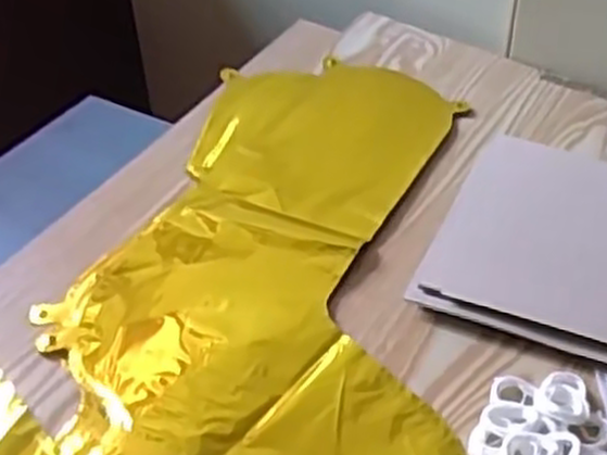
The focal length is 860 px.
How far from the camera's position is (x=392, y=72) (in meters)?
0.715

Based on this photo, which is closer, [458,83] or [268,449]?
[268,449]

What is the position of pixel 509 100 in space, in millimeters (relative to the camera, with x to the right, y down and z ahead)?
(167, -103, 689)

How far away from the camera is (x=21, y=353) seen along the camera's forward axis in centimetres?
50.6

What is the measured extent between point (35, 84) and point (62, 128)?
397 mm

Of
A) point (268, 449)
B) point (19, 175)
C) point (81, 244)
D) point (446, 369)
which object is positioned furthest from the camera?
point (19, 175)

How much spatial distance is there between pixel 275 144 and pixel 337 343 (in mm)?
198

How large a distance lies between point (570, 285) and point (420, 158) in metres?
0.162

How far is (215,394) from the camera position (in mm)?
471

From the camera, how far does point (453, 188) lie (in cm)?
60.5

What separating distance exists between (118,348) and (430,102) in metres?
0.320

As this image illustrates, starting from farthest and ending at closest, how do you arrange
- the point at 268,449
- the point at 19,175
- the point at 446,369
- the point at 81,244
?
the point at 19,175 > the point at 81,244 > the point at 446,369 > the point at 268,449

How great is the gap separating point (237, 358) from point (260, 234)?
10.3 centimetres

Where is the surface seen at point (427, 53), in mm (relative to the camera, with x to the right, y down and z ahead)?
(107, -149, 741)

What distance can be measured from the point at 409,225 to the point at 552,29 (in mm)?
272

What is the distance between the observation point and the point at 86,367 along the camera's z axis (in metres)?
0.490

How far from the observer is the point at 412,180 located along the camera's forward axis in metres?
0.612

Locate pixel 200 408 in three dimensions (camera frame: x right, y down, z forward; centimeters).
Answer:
(-5.4, 9.6, 46.3)

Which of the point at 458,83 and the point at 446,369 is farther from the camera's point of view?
the point at 458,83

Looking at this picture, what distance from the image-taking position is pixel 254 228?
573mm

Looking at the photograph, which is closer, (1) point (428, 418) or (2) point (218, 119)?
(1) point (428, 418)

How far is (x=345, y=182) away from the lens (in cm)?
60.8

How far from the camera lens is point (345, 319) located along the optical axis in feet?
1.697
